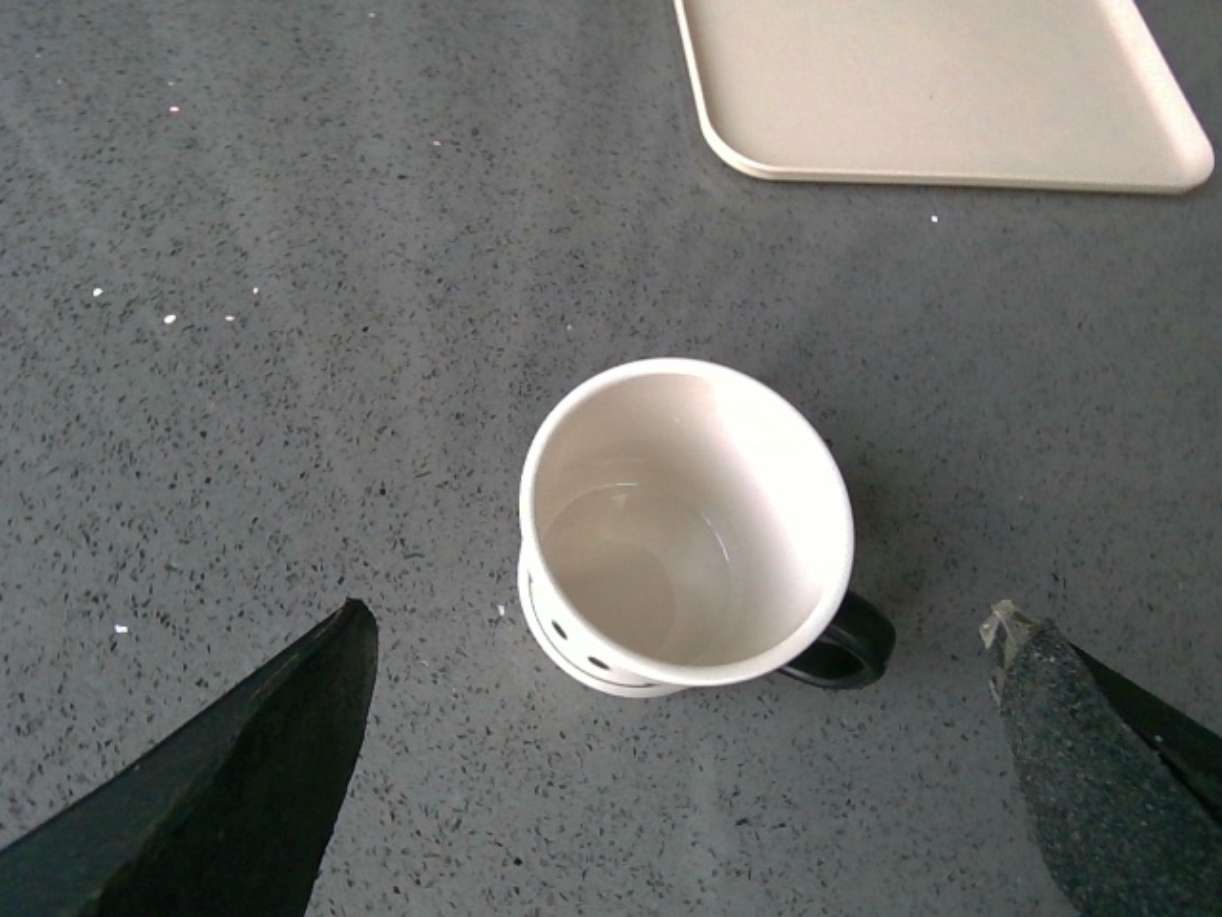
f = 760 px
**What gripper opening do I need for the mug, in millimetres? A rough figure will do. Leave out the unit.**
88

